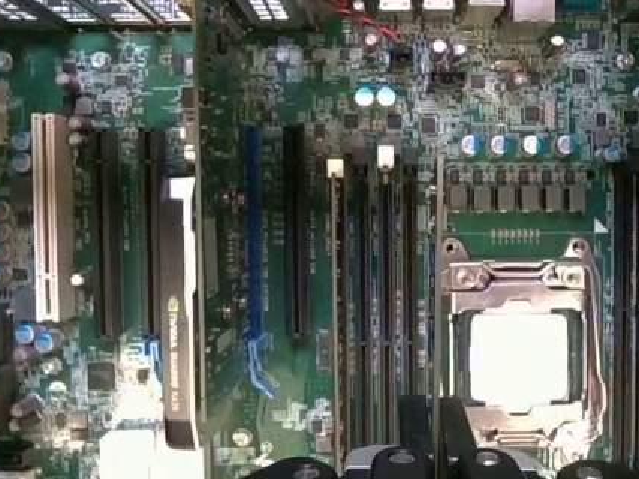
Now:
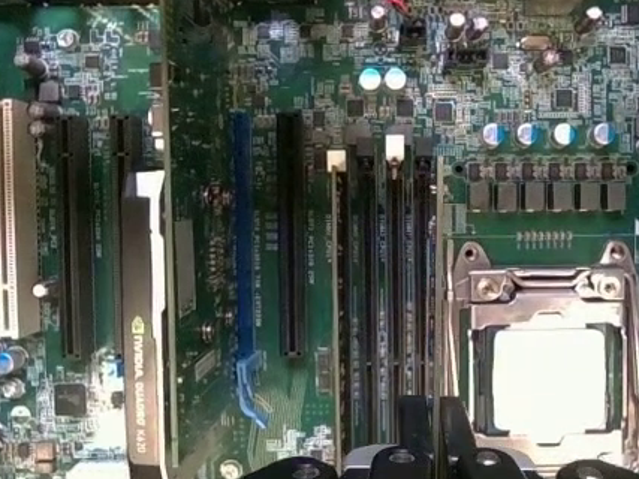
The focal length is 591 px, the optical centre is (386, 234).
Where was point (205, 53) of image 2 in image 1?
[225, 77]
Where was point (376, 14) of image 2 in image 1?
[369, 41]
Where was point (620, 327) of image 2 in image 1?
[580, 311]
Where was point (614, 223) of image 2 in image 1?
[576, 222]
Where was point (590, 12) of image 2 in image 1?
[554, 40]
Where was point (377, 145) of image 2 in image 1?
[371, 154]
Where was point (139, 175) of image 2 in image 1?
[172, 181]
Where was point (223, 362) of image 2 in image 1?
[238, 340]
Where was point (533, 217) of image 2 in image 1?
[506, 217]
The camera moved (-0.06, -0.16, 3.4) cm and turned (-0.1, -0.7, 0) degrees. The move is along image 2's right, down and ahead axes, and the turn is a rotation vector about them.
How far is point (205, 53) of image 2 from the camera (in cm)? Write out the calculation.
Match in image 1: (225, 77)
Lens distortion: small
Corrected for the turn = (225, 77) rotated by (0.1, 0.7, 0) degrees = (233, 76)
Shift in x = 233 − 205 = 28 px
Pixels from centre = 233 − 386 = -153 px
Depth = (focal length × move right − pixels from centre × move ahead) / shift = (591 × (-0.06) − (-153) × 3.4) / 28 = (-35.46 − (-520.2)) / 28 = 484.74 / 28 = 17.3 cm
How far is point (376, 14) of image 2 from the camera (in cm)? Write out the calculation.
Match in image 1: (369, 41)
Lens distortion: small
Corrected for the turn = (369, 41) rotated by (0.1, 0.7, 0) degrees = (376, 40)
Shift in y = 40 − 14 = 26 px
Pixels from centre = 40 − 234 = -194 px
Depth = (focal length × move down − pixels from centre × move ahead) / shift = (591 × (-0.16) − (-194) × 3.4) / 26 = (-94.56 − (-659.6)) / 26 = 565.04 / 26 = 21.7 cm
